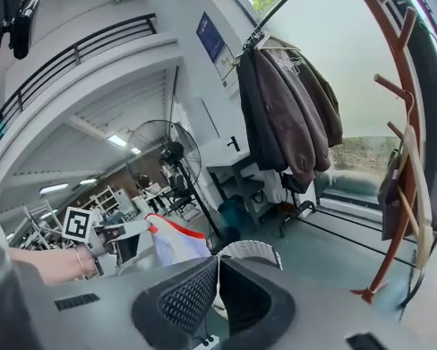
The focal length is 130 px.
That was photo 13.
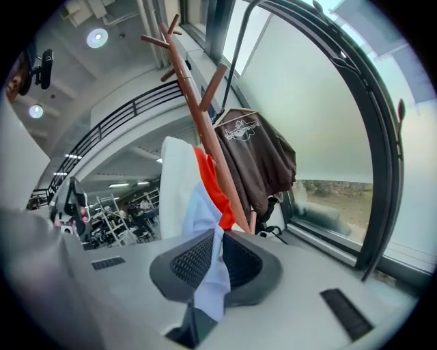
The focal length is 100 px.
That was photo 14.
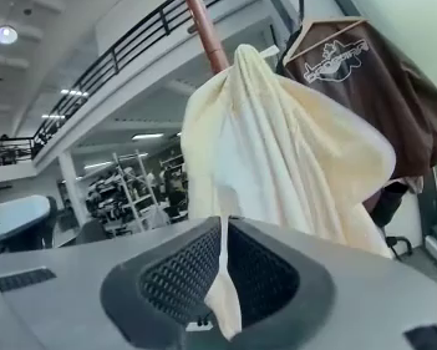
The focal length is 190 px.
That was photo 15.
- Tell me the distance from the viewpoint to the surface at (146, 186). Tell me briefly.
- I'd say 388.3 cm.
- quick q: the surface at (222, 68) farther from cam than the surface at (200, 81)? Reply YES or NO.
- NO
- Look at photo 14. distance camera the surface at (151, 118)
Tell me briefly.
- I'd say 182.1 cm.
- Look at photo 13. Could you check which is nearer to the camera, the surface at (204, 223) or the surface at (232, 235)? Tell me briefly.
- The surface at (232, 235) is nearer the lens.
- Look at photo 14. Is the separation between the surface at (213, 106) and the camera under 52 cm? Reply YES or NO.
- NO
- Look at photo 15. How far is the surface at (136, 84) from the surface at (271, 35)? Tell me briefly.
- It comes to 228.3 cm.
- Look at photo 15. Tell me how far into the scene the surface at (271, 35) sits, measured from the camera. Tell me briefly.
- Roughly 224.1 cm.
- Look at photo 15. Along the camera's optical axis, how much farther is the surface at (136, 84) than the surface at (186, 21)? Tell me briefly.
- Close to 38.9 cm.
